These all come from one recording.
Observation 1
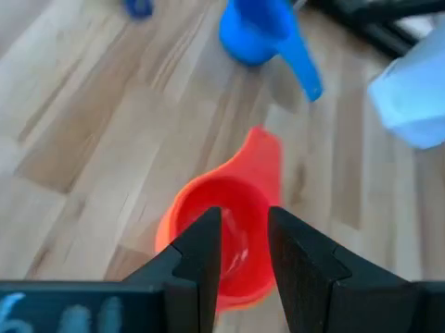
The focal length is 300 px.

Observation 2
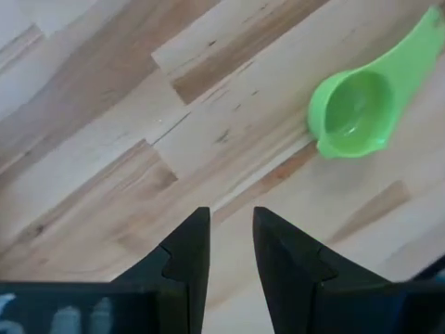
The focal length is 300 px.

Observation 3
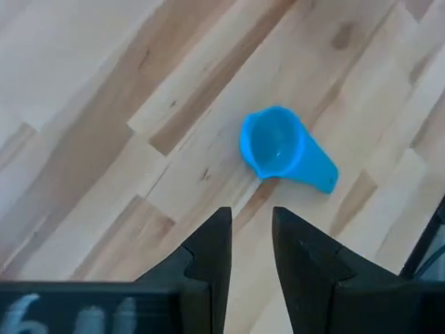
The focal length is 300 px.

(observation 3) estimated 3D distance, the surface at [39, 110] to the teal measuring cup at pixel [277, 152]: 20 centimeters
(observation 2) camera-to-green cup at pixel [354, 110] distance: 26 centimeters
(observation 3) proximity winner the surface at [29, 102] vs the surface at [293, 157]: the surface at [29, 102]
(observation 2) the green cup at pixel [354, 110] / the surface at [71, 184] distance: 23 centimeters
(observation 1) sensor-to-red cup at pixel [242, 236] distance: 23 centimeters
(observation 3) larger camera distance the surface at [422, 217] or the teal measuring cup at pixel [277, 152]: the surface at [422, 217]
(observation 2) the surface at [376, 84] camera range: 23 centimeters
